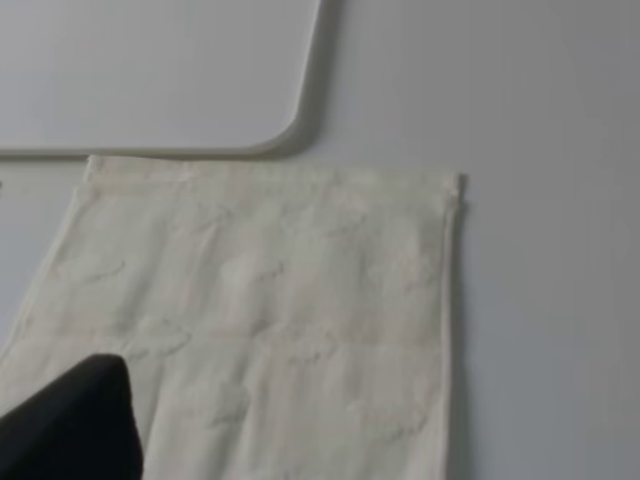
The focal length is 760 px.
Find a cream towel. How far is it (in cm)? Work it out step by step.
Pixel: (249, 305)
Opposite edges: (18, 312), (450, 330)
Apparent size = sqrt((450 - 18)^2 + (330 - 312)^2) = 432 px
Real size ≈ 24.3 cm
Depth = focal length * real size / apparent size = 760 * 24.3 / 432 = 42.8 cm
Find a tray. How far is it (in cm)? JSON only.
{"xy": [188, 48], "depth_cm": 58.6}
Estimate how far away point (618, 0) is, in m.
0.590
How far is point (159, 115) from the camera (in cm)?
53.7
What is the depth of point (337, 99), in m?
0.537
